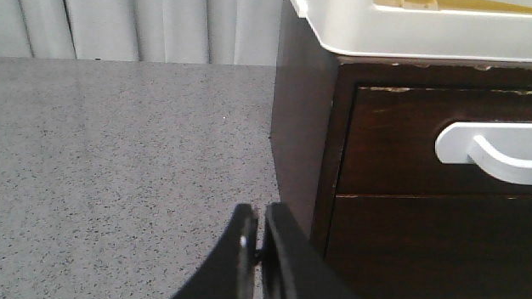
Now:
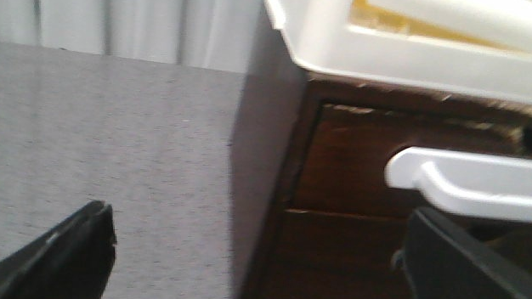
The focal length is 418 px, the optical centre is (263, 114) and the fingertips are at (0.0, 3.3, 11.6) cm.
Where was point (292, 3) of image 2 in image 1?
out of view
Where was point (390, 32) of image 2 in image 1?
[419, 9]
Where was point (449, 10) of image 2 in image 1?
out of view
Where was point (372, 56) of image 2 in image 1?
[403, 34]
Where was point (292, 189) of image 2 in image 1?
[337, 175]
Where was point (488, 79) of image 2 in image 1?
[529, 45]
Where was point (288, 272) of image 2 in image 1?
[347, 257]
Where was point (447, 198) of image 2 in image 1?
[508, 169]
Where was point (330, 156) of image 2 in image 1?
[372, 139]
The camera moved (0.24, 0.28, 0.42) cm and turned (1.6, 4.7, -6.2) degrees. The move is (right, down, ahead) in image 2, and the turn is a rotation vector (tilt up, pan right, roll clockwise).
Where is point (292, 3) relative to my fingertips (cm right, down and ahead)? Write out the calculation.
In image 1: out of view, so can't triangulate
Depth by eye ≈ 29.1 cm
Right of the camera = (x − centre x) × depth / focal length = (292 − 263) × 29.1 / 418 = 2.0 cm
Down from the camera = (y − centre y) × depth / focal length = (3 − 114) × 29.1 / 418 = -7.7 cm
Offset = (right, down, depth) − fingertips = (2.0, -7.7, 29.1) − (0.0, 3.3, 11.6) = (2.0, -11.0, 17.5) cm
Is that point where the fingertips would close? no
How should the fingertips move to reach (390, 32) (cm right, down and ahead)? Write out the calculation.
In image 1: (419, 9)
Lens distortion: small
Without the rotation = (419, 9) rotated by (-1.6, -4.7, 6.2) degrees = (390, 39)
Shift in y = 39 − 32 = 7 px, too small to triangulate
Depth by eye ≈ 24.7 cm
Right of the camera = (x − centre x) × depth / focal length = (390 − 263) × 24.7 / 418 = 7.5 cm
Down from the camera = (y − centre y) × depth / focal length = (32 − 114) × 24.7 / 418 = -4.8 cm
Offset = (right, down, depth) − fingertips = (7.5, -4.8, 24.7) − (0.0, 3.3, 11.6) = (7.5, -8.1, 13.1) cm
Is that point where the fingertips would close? no
